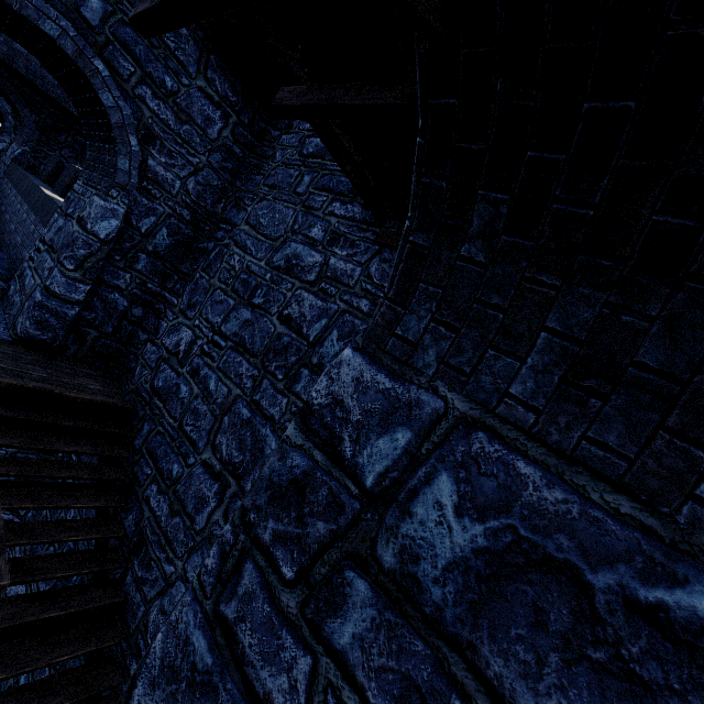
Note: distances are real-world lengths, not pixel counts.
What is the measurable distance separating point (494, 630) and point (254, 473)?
11.2ft

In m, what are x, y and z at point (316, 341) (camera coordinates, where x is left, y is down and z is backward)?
(0.46, -0.13, -4.49)

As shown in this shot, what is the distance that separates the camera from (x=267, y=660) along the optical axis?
5.74 ft

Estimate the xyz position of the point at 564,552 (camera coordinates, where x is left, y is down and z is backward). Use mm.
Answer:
(-797, 752, -1318)

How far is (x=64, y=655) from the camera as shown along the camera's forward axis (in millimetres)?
3709

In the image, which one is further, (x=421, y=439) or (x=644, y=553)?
(x=421, y=439)

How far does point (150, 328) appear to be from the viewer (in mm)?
6730

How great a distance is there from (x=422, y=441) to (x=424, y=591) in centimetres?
63

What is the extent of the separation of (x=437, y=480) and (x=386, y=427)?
1.19 feet

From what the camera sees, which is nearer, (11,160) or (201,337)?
(201,337)

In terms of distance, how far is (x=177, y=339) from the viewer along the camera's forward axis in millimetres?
6141

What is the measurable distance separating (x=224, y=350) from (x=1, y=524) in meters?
3.05

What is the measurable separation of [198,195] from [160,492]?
5.24 m

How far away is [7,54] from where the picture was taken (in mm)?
11500

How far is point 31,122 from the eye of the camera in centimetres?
1275

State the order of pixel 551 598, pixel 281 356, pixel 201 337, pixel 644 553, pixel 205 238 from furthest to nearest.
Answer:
1. pixel 205 238
2. pixel 201 337
3. pixel 281 356
4. pixel 551 598
5. pixel 644 553

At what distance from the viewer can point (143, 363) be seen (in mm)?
6445

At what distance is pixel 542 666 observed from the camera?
124cm

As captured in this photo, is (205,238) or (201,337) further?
(205,238)

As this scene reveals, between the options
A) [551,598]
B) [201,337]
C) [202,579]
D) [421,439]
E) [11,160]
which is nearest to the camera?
[551,598]

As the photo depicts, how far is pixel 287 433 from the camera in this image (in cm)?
220

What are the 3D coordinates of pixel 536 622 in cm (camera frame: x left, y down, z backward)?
(-68, 99, -129)

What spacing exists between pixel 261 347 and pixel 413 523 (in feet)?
12.5
